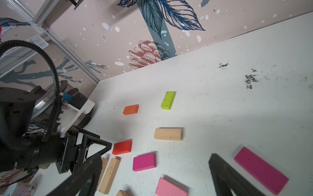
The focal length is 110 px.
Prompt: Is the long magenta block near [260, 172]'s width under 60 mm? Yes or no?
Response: Yes.

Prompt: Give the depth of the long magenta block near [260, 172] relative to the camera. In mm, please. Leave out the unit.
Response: 177

